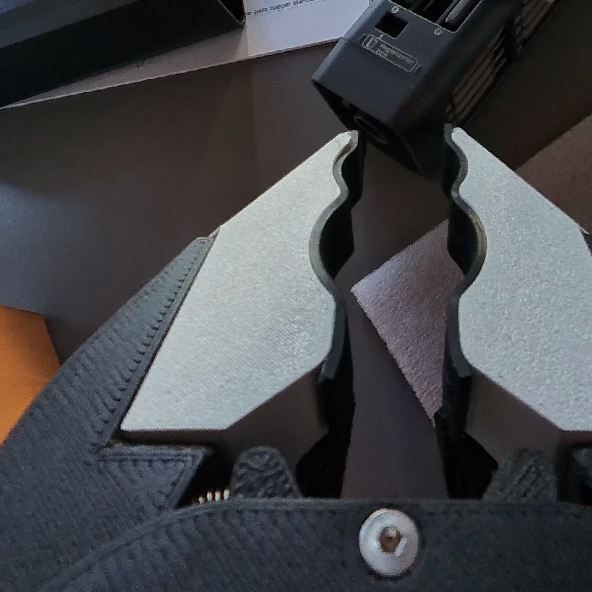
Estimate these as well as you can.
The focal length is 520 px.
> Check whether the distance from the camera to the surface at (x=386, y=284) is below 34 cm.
Yes.
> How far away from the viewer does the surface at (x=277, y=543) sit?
Looks like 5.8 cm.
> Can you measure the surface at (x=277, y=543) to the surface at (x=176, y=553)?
Approximately 1.0 cm.
